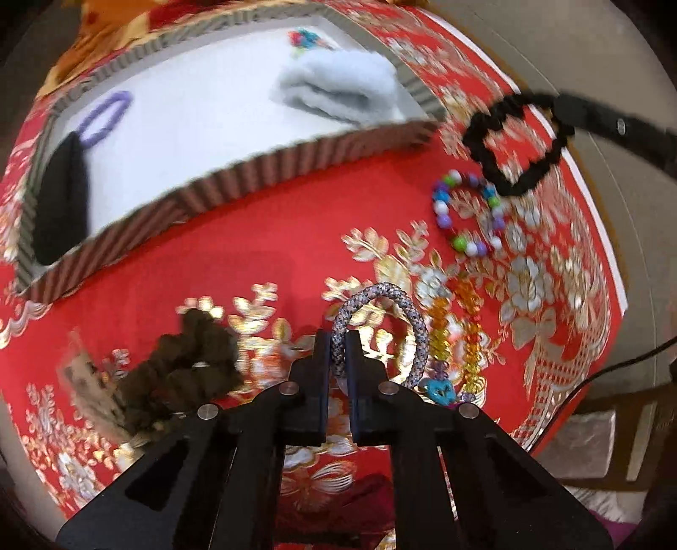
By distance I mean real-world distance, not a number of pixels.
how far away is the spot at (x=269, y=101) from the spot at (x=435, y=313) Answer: around 18.9 centimeters
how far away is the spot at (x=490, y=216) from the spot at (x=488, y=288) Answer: around 5.7 centimeters
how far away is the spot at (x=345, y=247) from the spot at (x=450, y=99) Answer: around 20.3 centimeters
